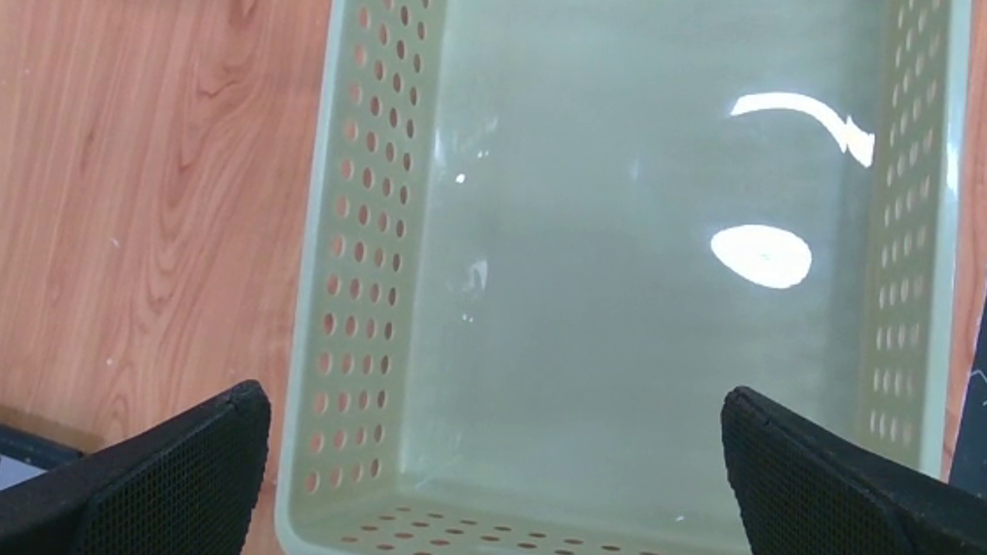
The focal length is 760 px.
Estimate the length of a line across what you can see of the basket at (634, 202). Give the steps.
True size ≈ 20.7 cm
Opposite edges: (307, 233), (952, 279)
Size in pixels = √((952 − 307)² + (279 − 233)²) = 647 px
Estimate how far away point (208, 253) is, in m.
0.388
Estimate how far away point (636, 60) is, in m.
0.328
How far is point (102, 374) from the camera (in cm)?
40.2
